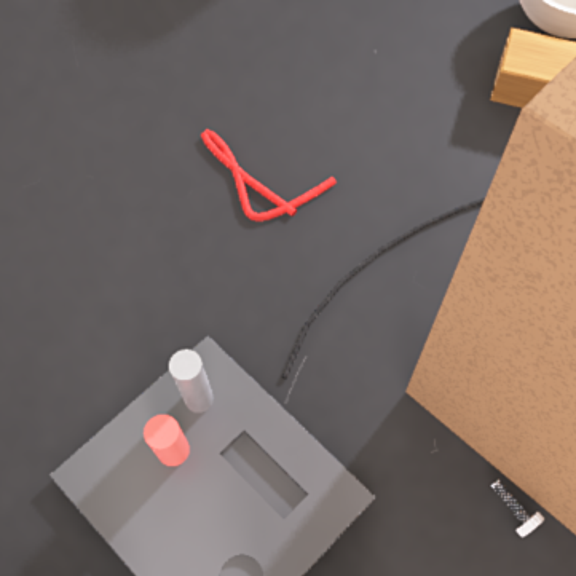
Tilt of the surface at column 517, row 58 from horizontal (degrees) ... 0
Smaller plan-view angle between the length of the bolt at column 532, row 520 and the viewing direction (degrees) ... 34
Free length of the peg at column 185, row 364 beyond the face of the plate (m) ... 0.052
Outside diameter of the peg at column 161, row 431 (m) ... 0.017
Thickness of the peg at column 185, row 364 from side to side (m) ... 0.015
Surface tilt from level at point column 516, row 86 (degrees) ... 90
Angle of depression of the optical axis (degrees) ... 63
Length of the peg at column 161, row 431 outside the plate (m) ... 0.035
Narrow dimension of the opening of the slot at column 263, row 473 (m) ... 0.018
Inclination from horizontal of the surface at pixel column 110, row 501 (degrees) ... 0
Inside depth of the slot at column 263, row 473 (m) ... 0.005
